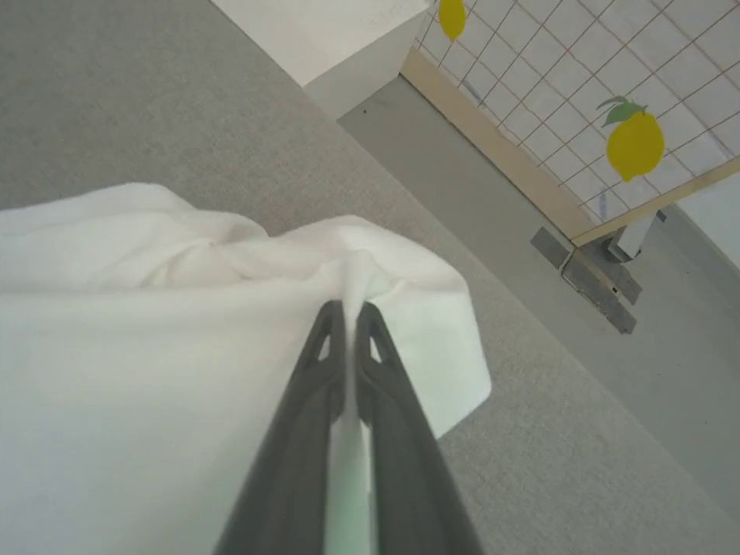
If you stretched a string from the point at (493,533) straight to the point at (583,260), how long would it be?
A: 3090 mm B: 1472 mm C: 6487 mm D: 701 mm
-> D
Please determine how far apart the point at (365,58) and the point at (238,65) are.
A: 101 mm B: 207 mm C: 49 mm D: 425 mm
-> D
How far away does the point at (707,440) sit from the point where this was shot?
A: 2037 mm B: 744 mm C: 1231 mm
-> B
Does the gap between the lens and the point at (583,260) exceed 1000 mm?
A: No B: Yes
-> A
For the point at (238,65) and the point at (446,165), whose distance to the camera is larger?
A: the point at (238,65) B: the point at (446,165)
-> B
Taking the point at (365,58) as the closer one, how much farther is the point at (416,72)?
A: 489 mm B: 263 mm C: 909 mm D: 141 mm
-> D
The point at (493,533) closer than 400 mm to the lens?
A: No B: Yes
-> B
